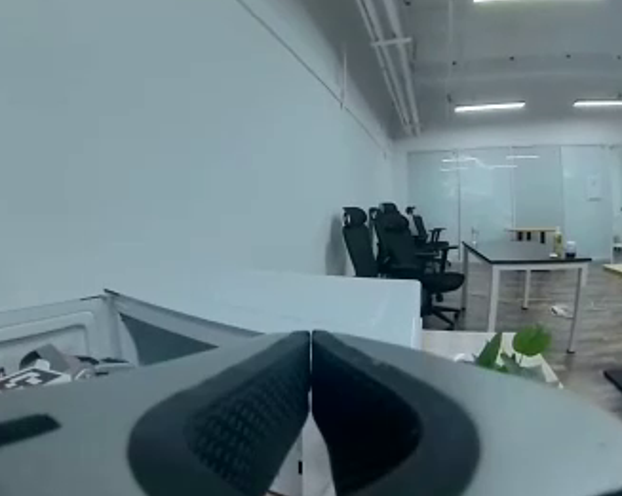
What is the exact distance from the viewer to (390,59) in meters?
2.59

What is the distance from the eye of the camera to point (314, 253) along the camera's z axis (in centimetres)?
206.9

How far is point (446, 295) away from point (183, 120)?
10.760 feet

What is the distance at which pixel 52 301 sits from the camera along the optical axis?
0.32 meters

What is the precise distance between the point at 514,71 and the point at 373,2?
3.52 m

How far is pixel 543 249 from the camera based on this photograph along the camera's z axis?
2.08m

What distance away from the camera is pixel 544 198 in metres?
4.01

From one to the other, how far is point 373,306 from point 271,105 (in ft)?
4.42

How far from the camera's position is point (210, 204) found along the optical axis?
1082mm

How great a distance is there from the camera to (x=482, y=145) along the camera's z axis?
14.361ft

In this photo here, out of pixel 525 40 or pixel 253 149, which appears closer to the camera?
pixel 253 149

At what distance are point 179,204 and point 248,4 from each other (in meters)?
1.06

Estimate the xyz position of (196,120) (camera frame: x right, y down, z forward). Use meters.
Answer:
(-0.429, -0.463, 0.953)

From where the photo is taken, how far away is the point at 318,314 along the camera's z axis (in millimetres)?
351

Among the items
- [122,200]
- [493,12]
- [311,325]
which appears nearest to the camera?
[311,325]

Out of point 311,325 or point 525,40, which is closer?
point 311,325

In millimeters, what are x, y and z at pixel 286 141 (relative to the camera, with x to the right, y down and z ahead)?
(-144, -612, 1573)

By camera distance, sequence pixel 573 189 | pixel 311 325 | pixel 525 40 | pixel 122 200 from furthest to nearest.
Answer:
pixel 573 189
pixel 525 40
pixel 122 200
pixel 311 325

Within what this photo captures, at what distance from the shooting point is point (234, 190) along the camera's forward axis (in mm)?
1215

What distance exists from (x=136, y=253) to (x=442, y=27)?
4.28 meters

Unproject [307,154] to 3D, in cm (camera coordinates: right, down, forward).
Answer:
(-2.6, -62.1, 184.8)

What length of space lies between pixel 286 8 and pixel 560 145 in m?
5.08

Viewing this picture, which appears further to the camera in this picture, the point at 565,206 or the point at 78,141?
the point at 565,206
